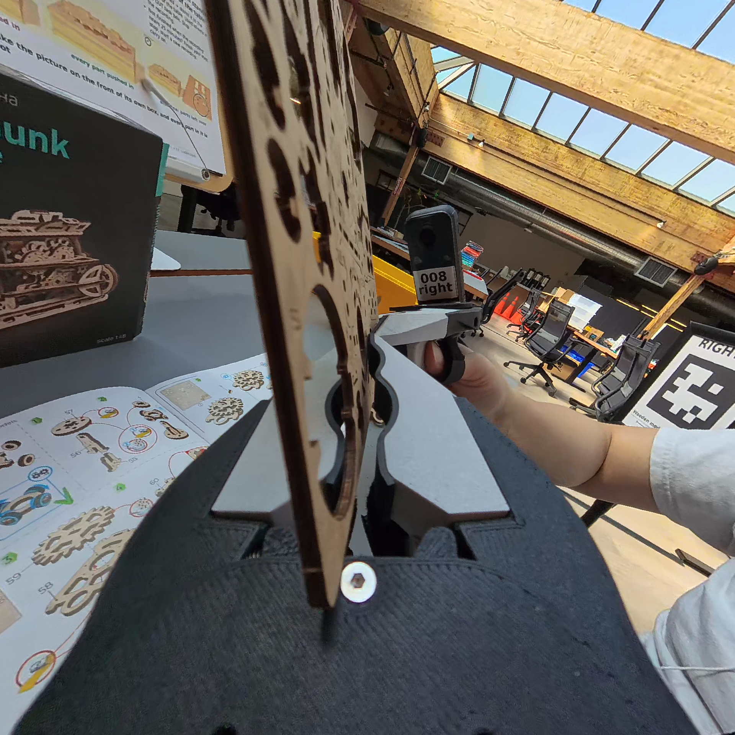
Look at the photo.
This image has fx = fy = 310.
Which object, the surface at (x=184, y=110) or the surface at (x=693, y=67), has more distance to the camera?
Answer: The surface at (x=693, y=67)
how far apart the grey table at (x=191, y=310) and the open instruction booklet at (x=99, y=457)
Answer: 9.7 inches
closest to cam between the dark model box at (x=71, y=238) and the laser-cut plywood parts sheet at (x=286, y=286)?
Answer: The laser-cut plywood parts sheet
whether the surface at (x=657, y=96) is farther from the viewer than the open instruction booklet at (x=99, y=457)
Answer: Yes
Say how far the laser-cut plywood parts sheet at (x=286, y=286) is from the dark model box at (x=71, y=238).
Answer: 9.7 inches
Is the surface at (x=661, y=656) nearer the camera than the grey table at (x=191, y=310) is?
Answer: Yes
Give the depth of the surface at (x=564, y=410) relative to the camera.
Answer: 14.6 inches
